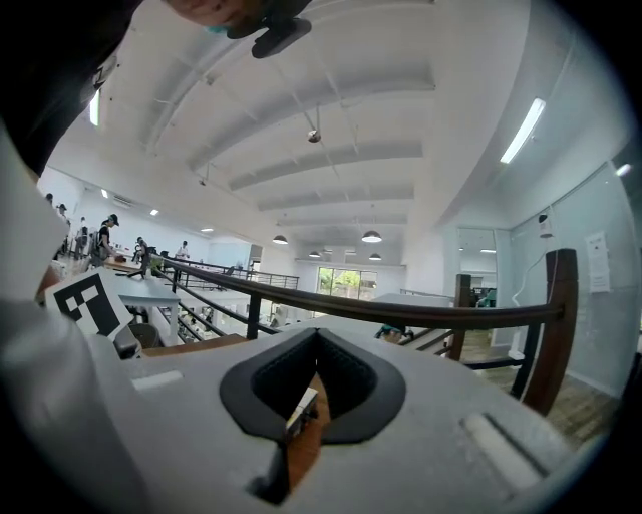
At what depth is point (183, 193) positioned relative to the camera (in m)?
3.238

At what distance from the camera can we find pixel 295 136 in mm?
2566

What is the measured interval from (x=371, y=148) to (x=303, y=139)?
140.9 cm

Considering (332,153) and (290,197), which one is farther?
(290,197)

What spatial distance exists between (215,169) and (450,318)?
522.0cm

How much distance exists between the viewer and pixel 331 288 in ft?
19.963

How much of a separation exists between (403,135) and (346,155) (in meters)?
1.241

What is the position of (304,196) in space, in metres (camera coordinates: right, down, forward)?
(-0.477, -1.801, 4.648)

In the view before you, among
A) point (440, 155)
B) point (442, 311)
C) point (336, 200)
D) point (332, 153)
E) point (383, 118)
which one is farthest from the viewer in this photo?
point (336, 200)

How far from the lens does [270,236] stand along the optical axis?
18.706 feet

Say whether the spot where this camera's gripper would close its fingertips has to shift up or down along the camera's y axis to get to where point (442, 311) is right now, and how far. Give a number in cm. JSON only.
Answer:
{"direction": "down", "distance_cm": 16.3}

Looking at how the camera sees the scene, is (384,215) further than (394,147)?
Yes

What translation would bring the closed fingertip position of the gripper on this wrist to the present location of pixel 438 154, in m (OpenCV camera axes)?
(1.818, -1.548, 1.585)

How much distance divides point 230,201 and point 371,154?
14.457 ft

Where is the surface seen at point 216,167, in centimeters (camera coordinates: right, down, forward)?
(-284.4, -235.8, 336.6)

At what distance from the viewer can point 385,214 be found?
4807 millimetres

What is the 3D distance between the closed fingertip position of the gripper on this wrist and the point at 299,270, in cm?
641.3

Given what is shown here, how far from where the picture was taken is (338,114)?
203.4cm

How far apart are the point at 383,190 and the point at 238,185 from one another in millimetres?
4285

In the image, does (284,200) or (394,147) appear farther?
(284,200)

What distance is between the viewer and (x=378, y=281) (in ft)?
19.006

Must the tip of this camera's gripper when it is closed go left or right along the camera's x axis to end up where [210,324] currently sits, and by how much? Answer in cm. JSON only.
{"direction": "left", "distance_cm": 80.4}

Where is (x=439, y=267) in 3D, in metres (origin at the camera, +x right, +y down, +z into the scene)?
(2.428, 0.301, 2.570)

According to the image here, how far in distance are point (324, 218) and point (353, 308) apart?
5238mm

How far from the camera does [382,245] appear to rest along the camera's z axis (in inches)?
237.20

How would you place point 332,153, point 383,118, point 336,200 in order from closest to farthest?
point 383,118 → point 332,153 → point 336,200

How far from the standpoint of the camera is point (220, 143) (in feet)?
8.418
